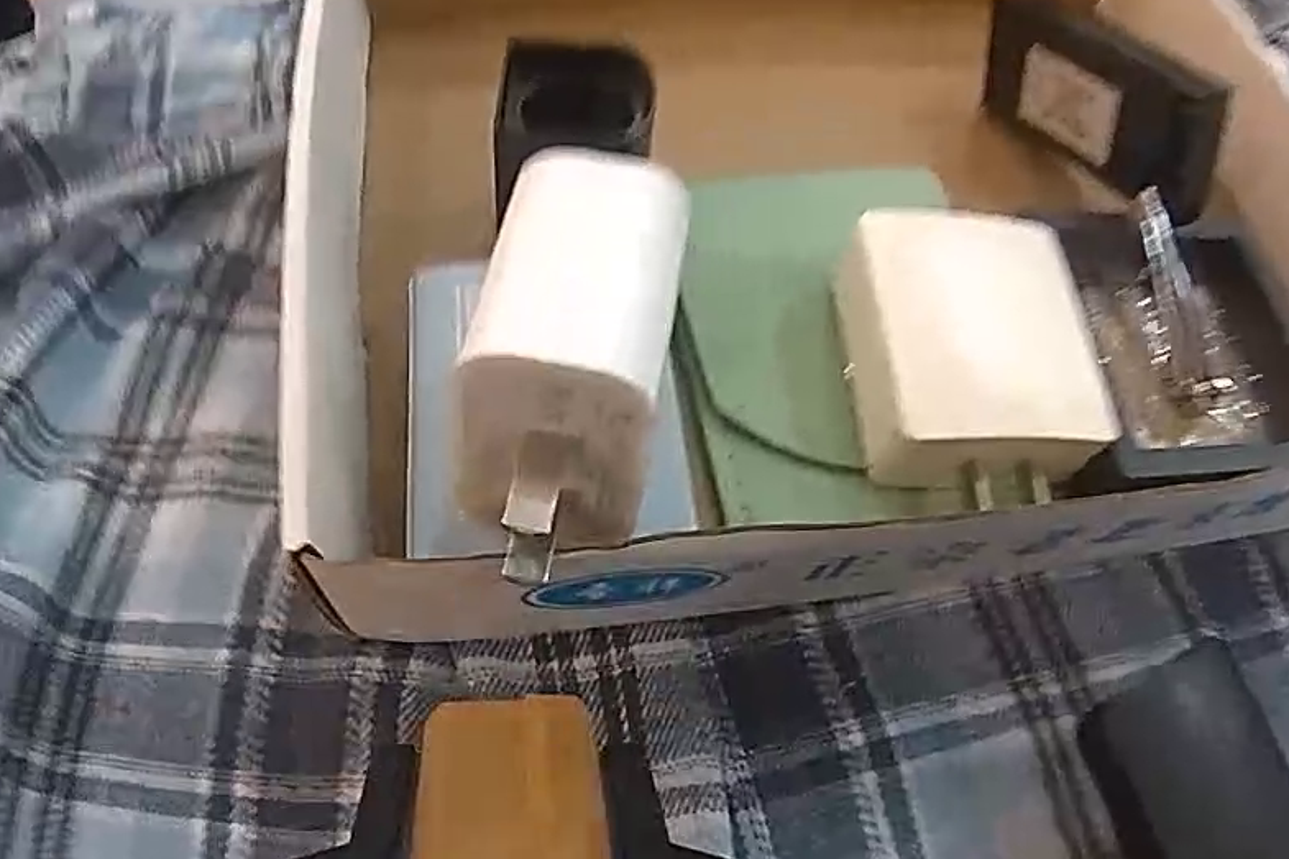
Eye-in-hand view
What's the physical length of the white charger at (557, 378), in centimeters?
=> 6.3
how wide would u say the white charger at (557, 378) is
In centimeters, please.
=> 2.5
Which sits in front relative to the camera, the cardboard box or the white block at (959, 311)?
=> white block
How far apart, point to point, are the cardboard box at (803, 22) and the white charger at (557, 378), in centimeters?
=> 18.6
